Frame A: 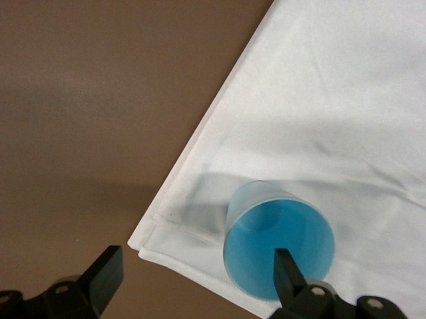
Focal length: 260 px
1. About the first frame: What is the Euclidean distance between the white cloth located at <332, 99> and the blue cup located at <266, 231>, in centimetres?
I get 13.8 centimeters.
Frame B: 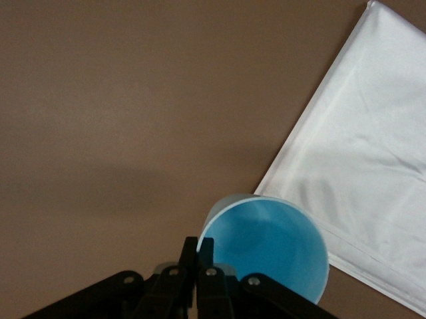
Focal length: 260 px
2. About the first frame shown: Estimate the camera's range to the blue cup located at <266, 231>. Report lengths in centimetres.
Close to 24.9 centimeters.
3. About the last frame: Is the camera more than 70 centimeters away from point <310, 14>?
no
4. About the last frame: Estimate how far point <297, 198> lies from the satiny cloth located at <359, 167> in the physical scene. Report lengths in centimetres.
That's roughly 10.4 centimeters.
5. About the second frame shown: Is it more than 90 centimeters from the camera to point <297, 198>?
no
